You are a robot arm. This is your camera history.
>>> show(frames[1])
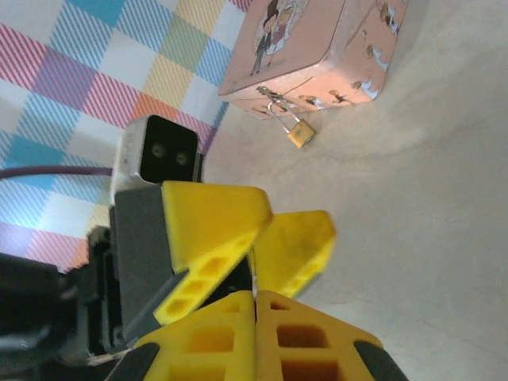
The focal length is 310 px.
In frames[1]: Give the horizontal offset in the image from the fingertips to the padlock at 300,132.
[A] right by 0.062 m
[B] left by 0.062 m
A
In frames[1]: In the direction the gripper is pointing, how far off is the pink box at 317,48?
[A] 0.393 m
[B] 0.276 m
B
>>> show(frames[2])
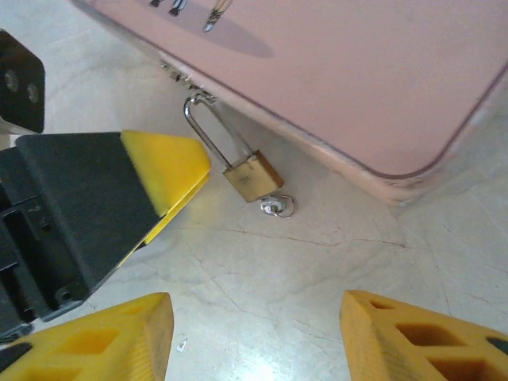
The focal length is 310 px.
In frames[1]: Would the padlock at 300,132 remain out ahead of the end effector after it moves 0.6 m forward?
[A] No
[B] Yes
A
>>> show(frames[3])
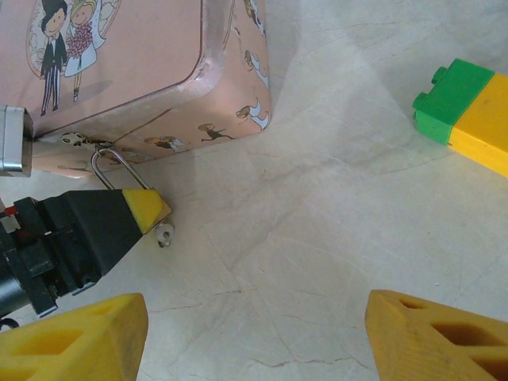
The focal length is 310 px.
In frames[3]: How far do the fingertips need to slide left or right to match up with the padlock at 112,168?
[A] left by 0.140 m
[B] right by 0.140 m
A
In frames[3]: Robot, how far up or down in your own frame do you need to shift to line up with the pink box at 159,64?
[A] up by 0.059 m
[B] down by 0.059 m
A
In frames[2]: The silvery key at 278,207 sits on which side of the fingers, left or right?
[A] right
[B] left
A
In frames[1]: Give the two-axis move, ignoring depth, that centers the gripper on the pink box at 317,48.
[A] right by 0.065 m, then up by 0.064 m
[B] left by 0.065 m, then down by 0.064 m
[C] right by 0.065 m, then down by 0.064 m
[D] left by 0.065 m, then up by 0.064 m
A
